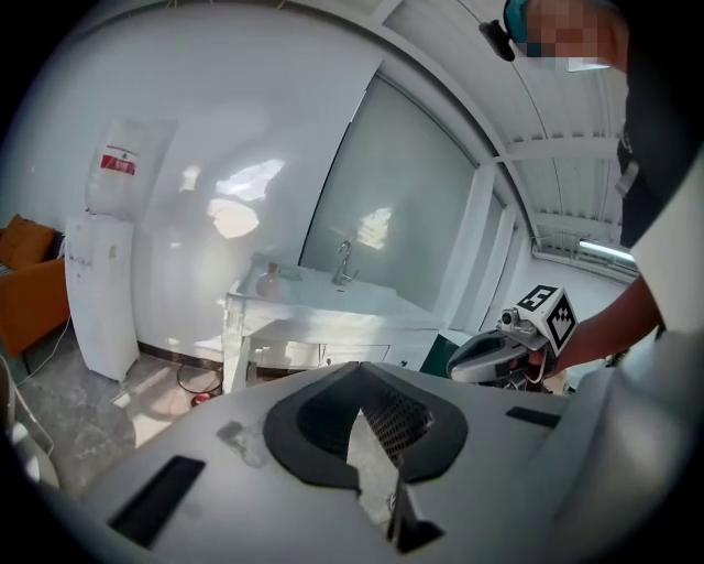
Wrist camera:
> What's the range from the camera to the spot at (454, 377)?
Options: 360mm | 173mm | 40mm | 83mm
173mm
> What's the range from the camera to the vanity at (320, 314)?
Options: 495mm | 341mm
495mm
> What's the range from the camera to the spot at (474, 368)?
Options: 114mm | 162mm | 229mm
162mm
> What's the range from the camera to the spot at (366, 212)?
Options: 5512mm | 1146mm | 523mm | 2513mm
1146mm
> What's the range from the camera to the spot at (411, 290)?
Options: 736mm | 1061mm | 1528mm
1528mm
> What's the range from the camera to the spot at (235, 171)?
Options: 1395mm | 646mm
646mm
